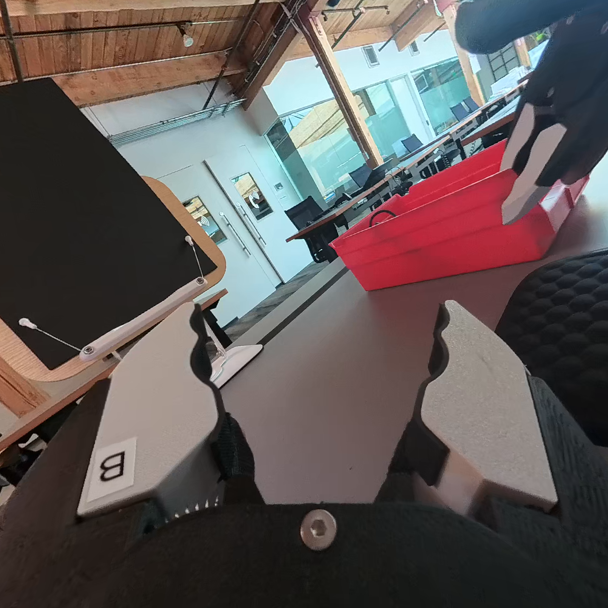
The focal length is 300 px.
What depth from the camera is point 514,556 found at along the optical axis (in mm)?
42

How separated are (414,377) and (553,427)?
0.20 m

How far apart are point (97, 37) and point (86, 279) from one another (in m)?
4.46

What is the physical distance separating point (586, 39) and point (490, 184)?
110 mm

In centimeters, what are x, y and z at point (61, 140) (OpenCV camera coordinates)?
(-40.1, -27.2, 55.7)

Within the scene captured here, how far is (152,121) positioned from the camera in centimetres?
470.8

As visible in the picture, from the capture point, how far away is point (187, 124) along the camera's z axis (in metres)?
5.08

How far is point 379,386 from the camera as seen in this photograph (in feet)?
0.89

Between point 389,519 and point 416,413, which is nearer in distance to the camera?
point 389,519

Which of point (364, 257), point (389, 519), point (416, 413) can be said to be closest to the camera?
point (389, 519)

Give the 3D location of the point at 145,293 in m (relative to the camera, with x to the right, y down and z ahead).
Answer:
(-0.251, -0.015, 0.514)

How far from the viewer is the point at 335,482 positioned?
0.668 ft

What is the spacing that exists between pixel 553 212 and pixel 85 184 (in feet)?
2.20

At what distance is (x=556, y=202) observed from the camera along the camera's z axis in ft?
1.02

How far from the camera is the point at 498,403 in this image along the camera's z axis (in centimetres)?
7.2

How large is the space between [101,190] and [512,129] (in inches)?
23.43

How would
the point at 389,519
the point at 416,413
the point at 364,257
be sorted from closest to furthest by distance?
the point at 389,519 → the point at 416,413 → the point at 364,257

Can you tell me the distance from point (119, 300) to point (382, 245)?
41.1cm

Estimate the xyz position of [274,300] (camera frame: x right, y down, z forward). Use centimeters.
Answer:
(-41.9, -3.3, 486.4)

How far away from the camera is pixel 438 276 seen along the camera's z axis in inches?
15.86

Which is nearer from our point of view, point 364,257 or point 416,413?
point 416,413

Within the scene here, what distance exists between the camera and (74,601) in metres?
0.04

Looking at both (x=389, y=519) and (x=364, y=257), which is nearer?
(x=389, y=519)
